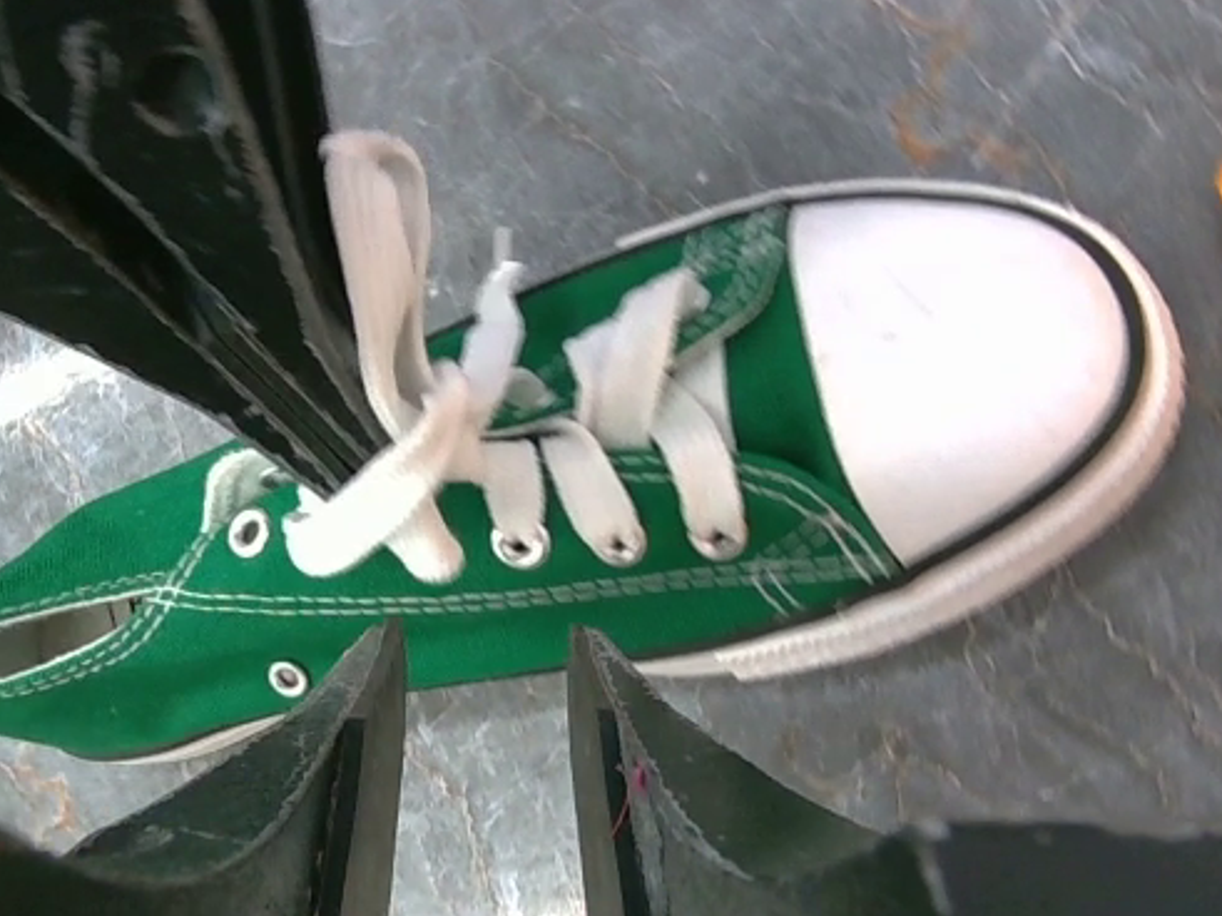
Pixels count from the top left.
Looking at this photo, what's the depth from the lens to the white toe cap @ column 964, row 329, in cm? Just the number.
16.0

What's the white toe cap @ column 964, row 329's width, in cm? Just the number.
4.8

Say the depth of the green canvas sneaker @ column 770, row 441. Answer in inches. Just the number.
6.6

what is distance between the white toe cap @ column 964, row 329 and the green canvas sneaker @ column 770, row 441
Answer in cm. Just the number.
3.6

